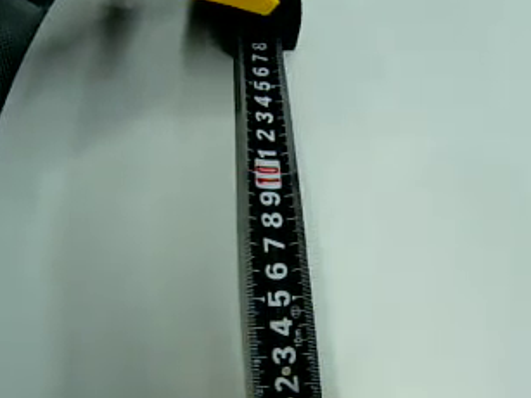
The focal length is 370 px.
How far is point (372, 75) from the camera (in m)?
0.167
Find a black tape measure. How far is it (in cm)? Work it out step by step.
Pixel: (279, 322)
Edge pixels: (242, 242), (303, 236)
Apparent size = sqrt((303 - 242)**2 + (242 - 236)**2) = 61 px
True size ~ 2.1 cm
Depth = focal length * true size / apparent size = 370 * 2.1 / 61 = 12.7 cm
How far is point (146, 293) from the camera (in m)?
0.141
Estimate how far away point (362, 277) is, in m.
0.140
